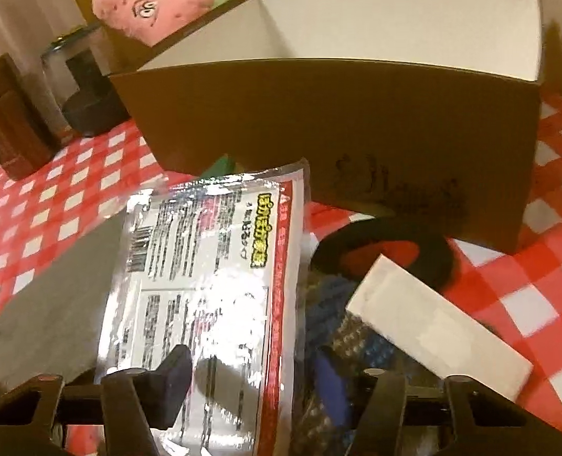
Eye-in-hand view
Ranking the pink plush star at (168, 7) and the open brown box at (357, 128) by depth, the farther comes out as the pink plush star.
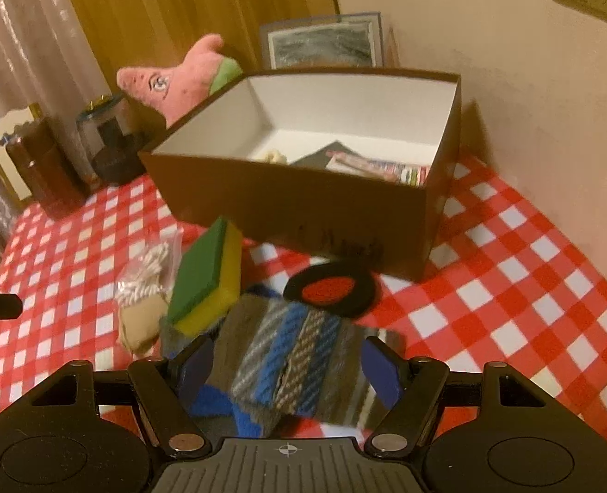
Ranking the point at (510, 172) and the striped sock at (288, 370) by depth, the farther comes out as the point at (510, 172).
